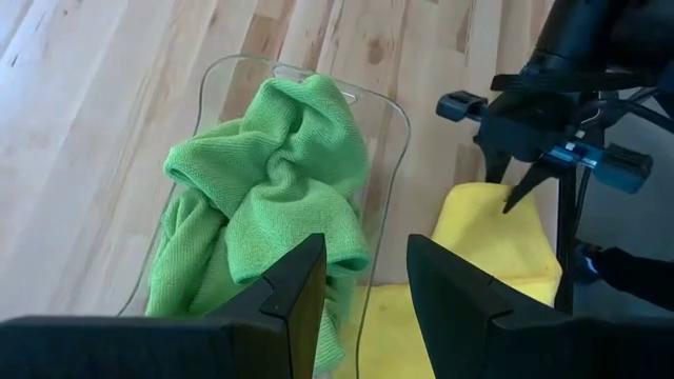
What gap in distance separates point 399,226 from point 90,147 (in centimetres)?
32.7

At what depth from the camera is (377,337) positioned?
329mm

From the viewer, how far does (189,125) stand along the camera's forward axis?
1.179 ft

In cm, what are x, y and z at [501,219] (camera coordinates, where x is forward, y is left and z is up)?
(35.5, -16.9, -2.8)

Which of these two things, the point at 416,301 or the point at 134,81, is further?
the point at 134,81

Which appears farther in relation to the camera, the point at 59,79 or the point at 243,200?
the point at 59,79

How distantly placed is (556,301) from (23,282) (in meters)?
0.526

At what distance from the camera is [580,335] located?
0.041 meters

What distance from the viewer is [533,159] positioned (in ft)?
0.936

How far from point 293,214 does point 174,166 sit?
92 millimetres

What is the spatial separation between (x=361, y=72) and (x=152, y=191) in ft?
0.870

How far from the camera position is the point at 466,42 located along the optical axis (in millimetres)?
440

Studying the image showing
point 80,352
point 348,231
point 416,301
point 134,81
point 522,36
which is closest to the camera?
point 80,352

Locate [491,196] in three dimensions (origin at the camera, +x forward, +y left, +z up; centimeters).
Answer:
(35.2, -15.7, -0.4)

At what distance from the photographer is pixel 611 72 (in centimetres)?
25.7

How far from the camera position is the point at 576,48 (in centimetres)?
25.9

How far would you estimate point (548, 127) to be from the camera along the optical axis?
0.259 metres

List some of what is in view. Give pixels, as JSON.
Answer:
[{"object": "clear basket", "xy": [392, 137]}]
